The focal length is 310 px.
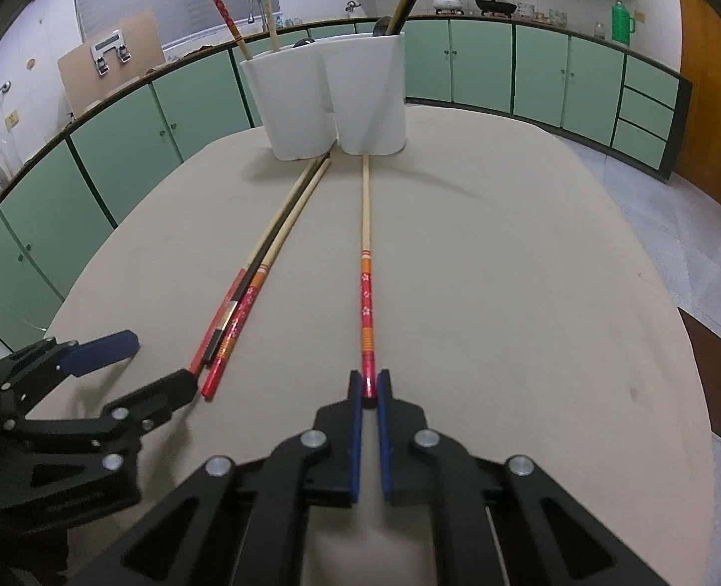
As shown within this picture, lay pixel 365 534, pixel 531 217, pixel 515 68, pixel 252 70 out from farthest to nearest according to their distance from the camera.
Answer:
pixel 515 68
pixel 252 70
pixel 531 217
pixel 365 534

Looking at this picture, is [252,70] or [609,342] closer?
[609,342]

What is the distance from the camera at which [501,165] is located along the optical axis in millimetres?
244

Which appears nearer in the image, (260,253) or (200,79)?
(260,253)

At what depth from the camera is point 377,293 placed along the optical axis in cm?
16.4

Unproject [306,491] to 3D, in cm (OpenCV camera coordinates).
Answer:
(-1.3, 4.7, 6.1)

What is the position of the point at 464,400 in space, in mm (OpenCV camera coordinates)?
(44, 46, 118)

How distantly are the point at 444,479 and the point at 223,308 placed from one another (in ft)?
0.51

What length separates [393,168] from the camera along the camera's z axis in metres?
0.26

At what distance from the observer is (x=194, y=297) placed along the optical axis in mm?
186

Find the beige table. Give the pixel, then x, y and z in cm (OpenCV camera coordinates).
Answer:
(516, 303), at (8.2, 0.5, 14.6)

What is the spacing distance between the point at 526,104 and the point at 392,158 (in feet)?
6.70

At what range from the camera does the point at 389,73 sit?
0.698 feet

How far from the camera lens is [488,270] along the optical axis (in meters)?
0.16

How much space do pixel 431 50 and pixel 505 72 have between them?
59.1 centimetres

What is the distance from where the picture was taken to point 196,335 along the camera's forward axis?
0.16 m

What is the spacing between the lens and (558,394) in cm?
11.0

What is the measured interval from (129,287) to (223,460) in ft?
0.75
